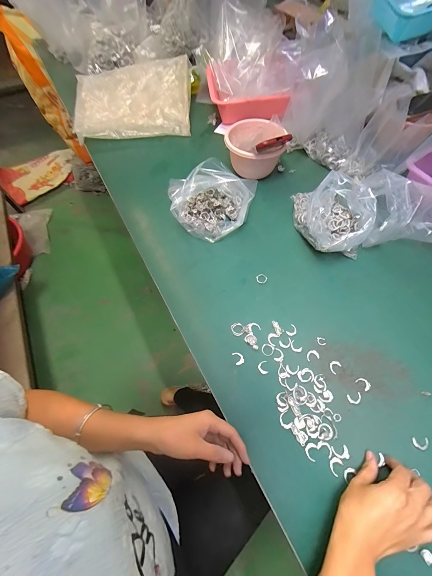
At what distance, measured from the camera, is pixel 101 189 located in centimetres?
162.2

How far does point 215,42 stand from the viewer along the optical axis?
0.704m

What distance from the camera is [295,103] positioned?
2.056ft

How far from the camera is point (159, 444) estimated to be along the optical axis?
1.020ft

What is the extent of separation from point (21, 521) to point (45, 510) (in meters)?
0.014

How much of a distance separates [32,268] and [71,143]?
74.6cm

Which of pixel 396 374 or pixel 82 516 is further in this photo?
pixel 396 374

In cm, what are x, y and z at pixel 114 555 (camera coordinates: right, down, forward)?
(-7.6, 20.3, 18.9)

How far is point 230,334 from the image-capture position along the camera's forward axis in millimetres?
441

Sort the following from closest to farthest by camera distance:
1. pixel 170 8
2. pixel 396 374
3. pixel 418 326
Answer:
pixel 396 374 → pixel 418 326 → pixel 170 8

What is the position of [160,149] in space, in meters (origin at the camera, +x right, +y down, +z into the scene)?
(-0.154, -0.385, 0.698)

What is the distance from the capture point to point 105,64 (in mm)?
830

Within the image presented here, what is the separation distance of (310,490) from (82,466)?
290 millimetres

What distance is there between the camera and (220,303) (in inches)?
18.57

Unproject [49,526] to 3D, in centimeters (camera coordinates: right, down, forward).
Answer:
(-11.6, 16.7, 17.5)

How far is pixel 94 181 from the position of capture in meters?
1.568

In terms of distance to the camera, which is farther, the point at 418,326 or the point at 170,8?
the point at 170,8

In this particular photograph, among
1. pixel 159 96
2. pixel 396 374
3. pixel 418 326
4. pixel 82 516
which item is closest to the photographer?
pixel 82 516

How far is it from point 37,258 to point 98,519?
1509 millimetres

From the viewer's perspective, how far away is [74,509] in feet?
0.622

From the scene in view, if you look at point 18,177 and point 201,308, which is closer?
point 201,308

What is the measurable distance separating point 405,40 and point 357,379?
82.2 cm

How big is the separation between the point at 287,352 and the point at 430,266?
0.358 meters
